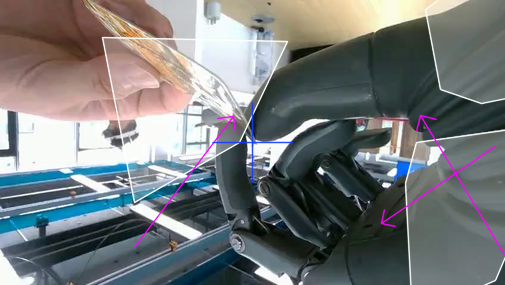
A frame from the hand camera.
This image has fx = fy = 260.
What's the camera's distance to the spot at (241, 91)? about 78 centimetres
